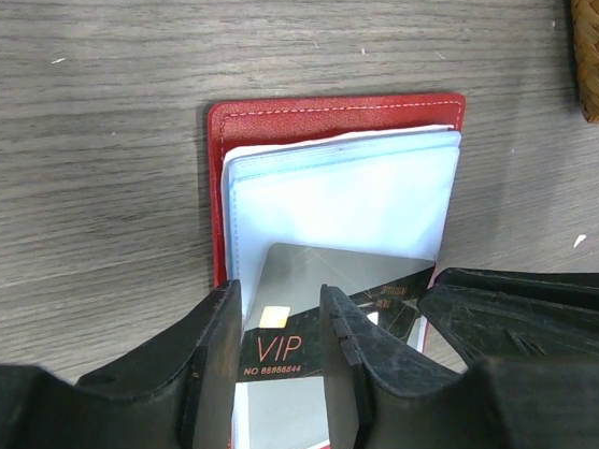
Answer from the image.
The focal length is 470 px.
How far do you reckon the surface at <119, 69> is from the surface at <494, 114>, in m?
0.150 metres
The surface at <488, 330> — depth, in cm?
17.7 centimetres
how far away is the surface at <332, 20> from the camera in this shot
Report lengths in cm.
14.6 centimetres
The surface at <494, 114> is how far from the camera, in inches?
7.8 inches
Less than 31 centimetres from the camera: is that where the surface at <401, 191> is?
yes
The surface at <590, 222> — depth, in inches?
10.6 inches
